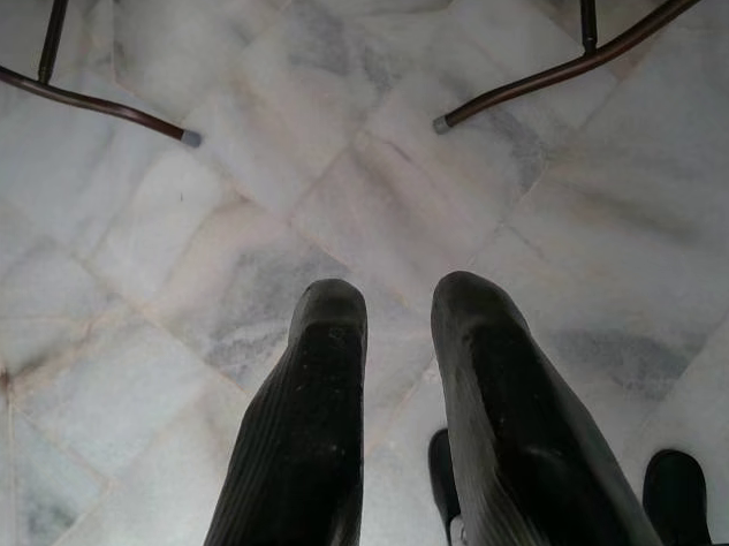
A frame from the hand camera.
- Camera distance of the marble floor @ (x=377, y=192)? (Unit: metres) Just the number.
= 0.750
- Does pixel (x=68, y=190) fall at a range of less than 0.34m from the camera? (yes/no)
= No.
